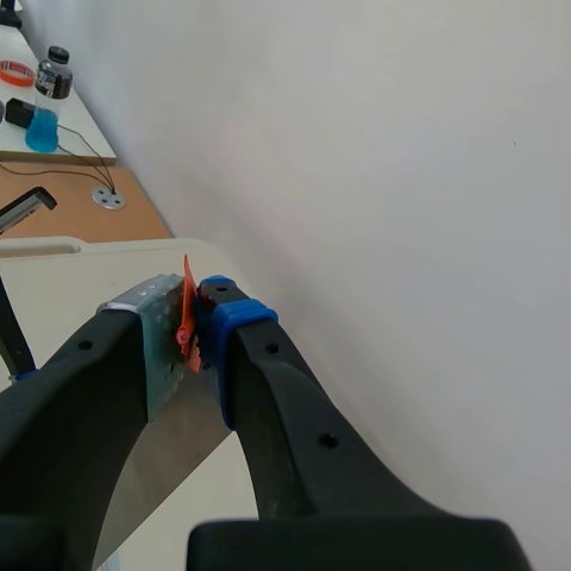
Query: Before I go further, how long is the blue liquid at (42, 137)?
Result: 3.5 in
